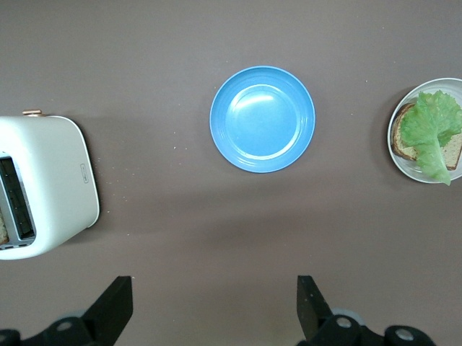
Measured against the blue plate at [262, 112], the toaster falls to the left in the image.
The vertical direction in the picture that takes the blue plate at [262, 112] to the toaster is down.
